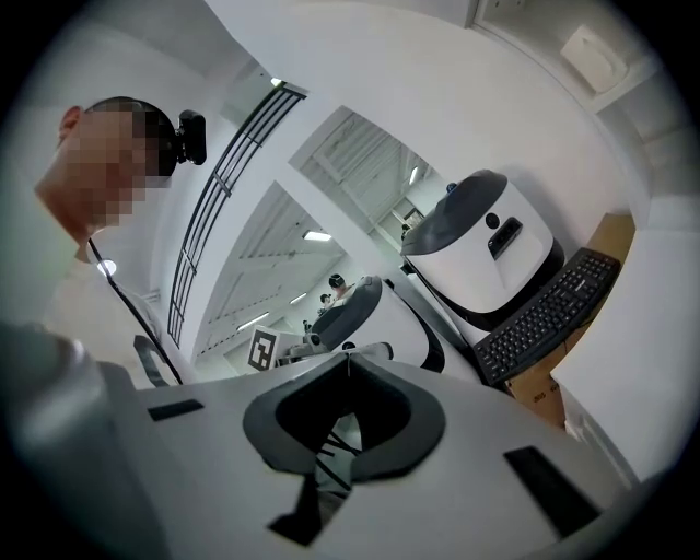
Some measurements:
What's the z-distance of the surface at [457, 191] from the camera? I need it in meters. Approx. 0.448 m
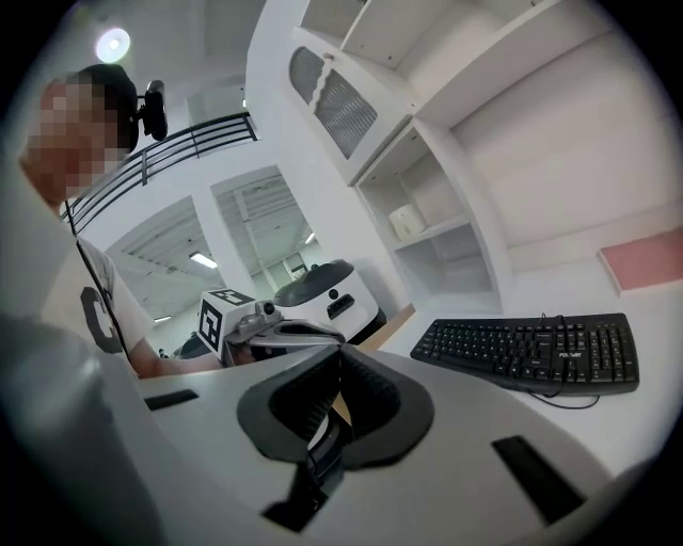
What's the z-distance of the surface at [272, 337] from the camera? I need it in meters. Approx. 0.166 m
